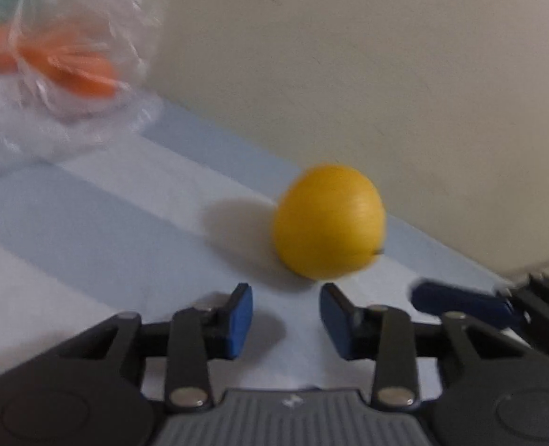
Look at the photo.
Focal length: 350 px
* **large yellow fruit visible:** Yes.
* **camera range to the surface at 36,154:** 15.4 cm.
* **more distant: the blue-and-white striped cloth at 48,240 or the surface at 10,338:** The blue-and-white striped cloth at 48,240.
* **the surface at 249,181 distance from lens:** 24.1 cm.
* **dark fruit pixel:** No dark fruit visible.
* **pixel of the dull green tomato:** Dull green tomato not found.
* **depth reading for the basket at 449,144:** Basket not visible.
